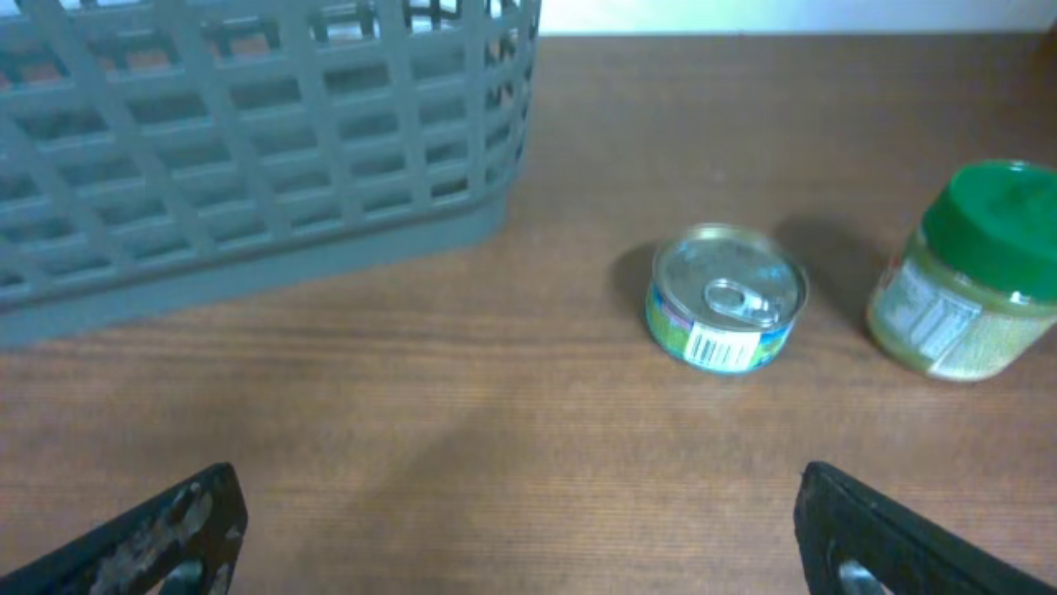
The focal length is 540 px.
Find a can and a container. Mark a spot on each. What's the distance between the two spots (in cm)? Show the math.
Can: at (729, 286), depth ≈ 26.5 cm
Container: at (963, 303), depth ≈ 23.1 cm
Gap in the image plane ≈ 9.1 cm
Depth gap = 26.5 − 23.1 = 3.4 cm
Distance = √(gap in the image plane² + depth gap²) = √(9.1² + 3.4²) = 9.7 cm
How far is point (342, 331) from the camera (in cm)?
29.0
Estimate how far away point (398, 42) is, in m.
0.218
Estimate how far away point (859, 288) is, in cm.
30.7
